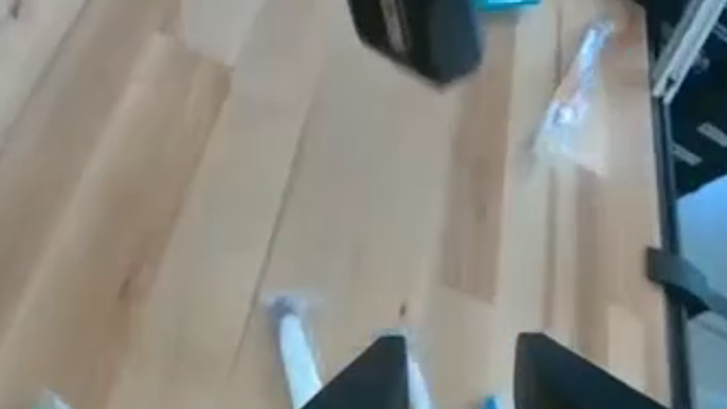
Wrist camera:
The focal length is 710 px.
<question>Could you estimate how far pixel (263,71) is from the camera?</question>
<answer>Close to 15.6 in.</answer>
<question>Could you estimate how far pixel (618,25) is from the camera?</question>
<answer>Close to 24.0 in.</answer>
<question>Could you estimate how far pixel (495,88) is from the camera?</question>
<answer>Close to 19.1 in.</answer>
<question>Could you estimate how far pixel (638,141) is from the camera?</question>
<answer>Close to 21.4 in.</answer>
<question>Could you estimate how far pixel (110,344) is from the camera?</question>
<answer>Close to 11.4 in.</answer>
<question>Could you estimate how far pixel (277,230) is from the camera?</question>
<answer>Close to 13.9 in.</answer>
